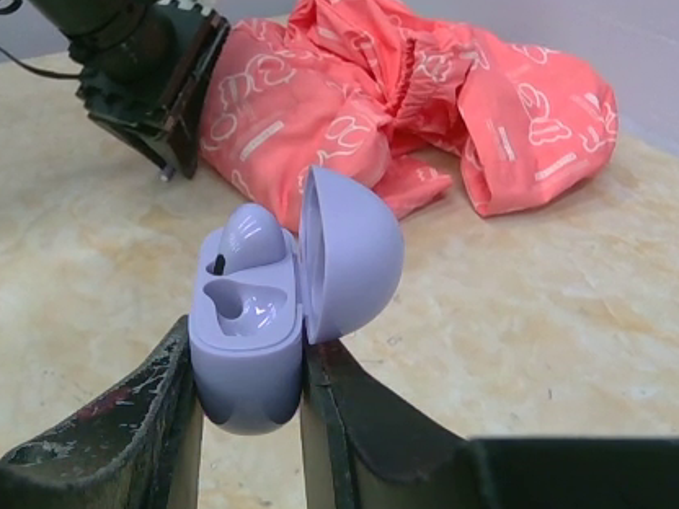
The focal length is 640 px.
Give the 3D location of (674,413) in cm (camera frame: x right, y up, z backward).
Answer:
(18.5, -8.8, -37.4)

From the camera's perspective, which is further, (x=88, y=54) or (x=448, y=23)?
(x=448, y=23)

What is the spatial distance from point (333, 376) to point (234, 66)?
41.3cm

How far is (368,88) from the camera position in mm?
534

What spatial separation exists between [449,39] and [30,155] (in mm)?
343

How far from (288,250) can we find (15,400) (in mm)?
258

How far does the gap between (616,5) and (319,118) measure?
0.361m

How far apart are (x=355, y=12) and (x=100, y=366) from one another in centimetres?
35.8

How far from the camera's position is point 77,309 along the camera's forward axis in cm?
37.4

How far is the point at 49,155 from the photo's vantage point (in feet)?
1.635

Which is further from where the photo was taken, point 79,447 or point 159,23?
point 159,23

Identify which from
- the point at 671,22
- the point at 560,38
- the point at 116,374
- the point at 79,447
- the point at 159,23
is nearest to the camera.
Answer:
the point at 79,447

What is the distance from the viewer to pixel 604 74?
670mm

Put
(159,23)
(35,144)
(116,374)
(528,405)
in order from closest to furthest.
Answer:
(116,374) → (528,405) → (159,23) → (35,144)

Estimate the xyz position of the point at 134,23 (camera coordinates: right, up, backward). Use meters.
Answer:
(-0.121, 0.137, -0.365)

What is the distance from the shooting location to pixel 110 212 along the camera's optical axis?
451 millimetres

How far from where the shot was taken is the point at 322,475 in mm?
92

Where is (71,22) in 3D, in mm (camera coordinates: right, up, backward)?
(-151, 131, -344)

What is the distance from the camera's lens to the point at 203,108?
474 mm

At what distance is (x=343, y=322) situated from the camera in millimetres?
110

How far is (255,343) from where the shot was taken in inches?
4.25

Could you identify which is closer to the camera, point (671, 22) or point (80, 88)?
point (80, 88)

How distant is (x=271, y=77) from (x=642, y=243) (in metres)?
0.305
